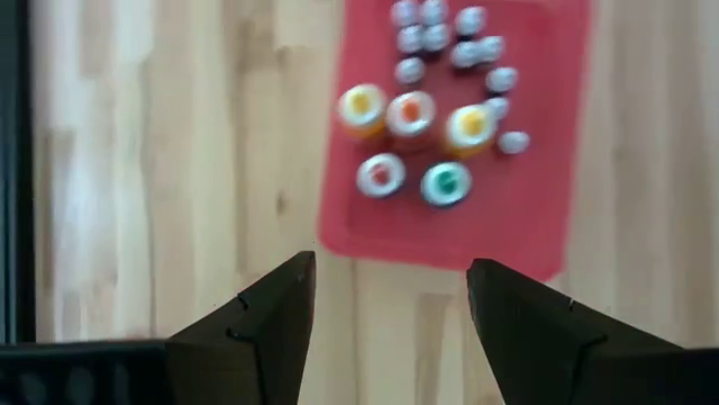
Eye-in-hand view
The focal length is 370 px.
From the camera, how far is the bare table at (146, 169)?
(a) 407 mm
(b) 636 mm
-> a
What is the direct line distance between the bare table at (146, 169) and pixel (427, 360)?
(a) 177 mm
(b) 755 mm
(c) 1559 mm
(d) 366 mm
-> d
Find the depth of pixel (544, 57).
(a) 173 mm
(b) 248 mm
(c) 356 mm
(d) 511 mm
-> c
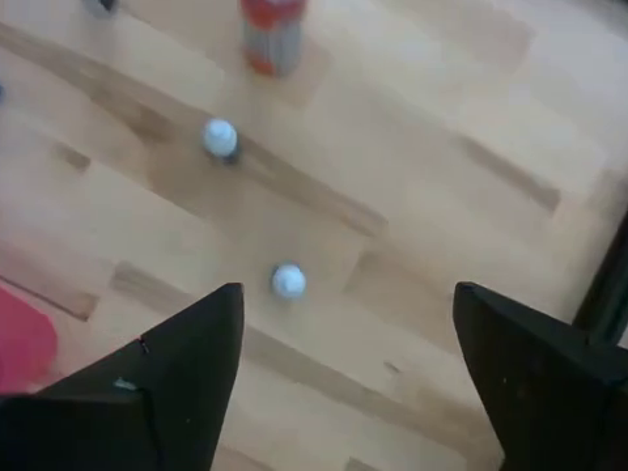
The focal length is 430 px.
From the camera, how far is the red-orange bottle at (274, 37)?
(a) 137 mm
(b) 224 mm
-> b
What is the direct line distance between the red-orange bottle at (274, 37) and pixel (496, 126)?
(a) 98 mm
(b) 163 mm
-> b
Find the depth of the small white-capped bottle at (287, 280).
(a) 488 mm
(b) 262 mm
(c) 76 mm
(d) 141 mm
-> b
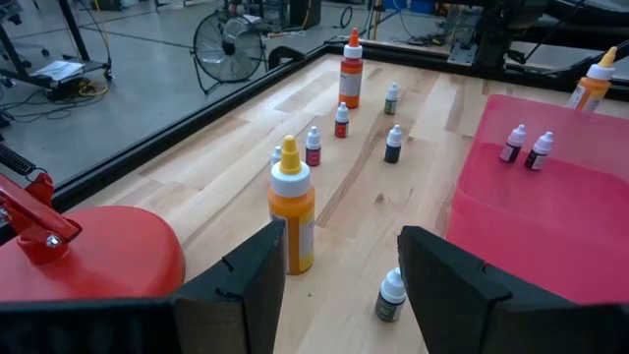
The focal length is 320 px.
From the camera, how far is the yellow-topped orange bottle at (293, 206)?
(a) 227 mm
(b) 913 mm
(c) 1833 mm
(d) 455 mm
-> a
What is the direct line distance between the small dark bottle at (390, 294) and the yellow-topped orange bottle at (293, 206)?
(a) 92 mm
(b) 130 mm
(c) 65 mm
(d) 183 mm
-> a
Find the depth of pixel (73, 111).
(a) 1143 mm
(b) 2801 mm
(c) 1790 mm
-> c
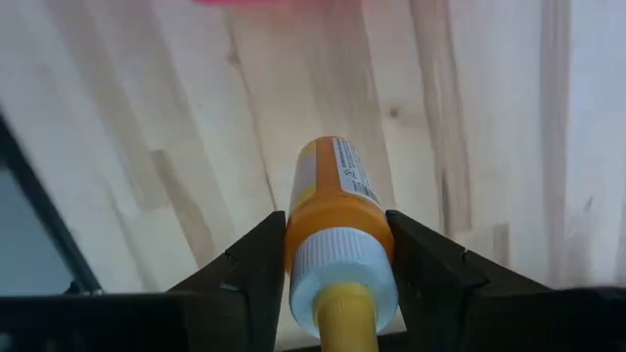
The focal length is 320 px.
From the camera, how far is the white cap at (337, 256)?
(a) 44 mm
(b) 76 mm
-> b
What is the direct line distance between pixel (38, 17) and the white cap at (337, 256)?
(a) 264 mm
(b) 450 mm
(c) 1303 mm
(d) 765 mm
-> a
Find the depth of pixel (587, 215).
(a) 57 mm
(b) 257 mm
(c) 121 mm
-> b
